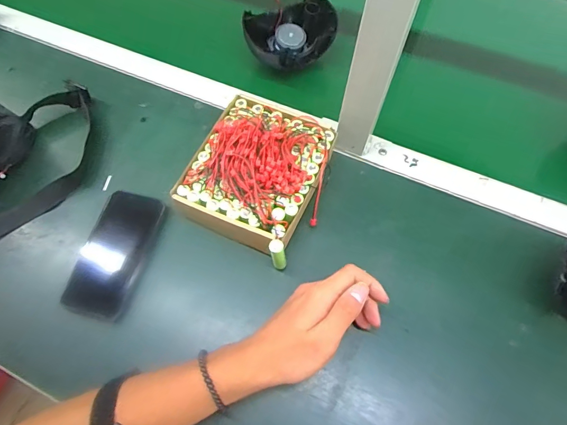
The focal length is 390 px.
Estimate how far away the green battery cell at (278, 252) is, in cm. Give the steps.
Edge pixels: (274, 239), (282, 270)
Physical span across the line of sight: about 3.5 cm
Apparent span = sqrt((282 - 274)^2 + (270 - 239)^2) = 32 px
Depth = focal length * physical span / apparent span = 390 * 3.5 / 32 = 42.7 cm
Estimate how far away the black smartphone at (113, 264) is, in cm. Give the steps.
Edge pixels: (139, 194), (87, 317)
Physical span across the line of sight: about 15.7 cm
Apparent span = sqrt((139 - 87)^2 + (317 - 194)^2) = 134 px
Depth = focal length * physical span / apparent span = 390 * 15.7 / 134 = 45.7 cm
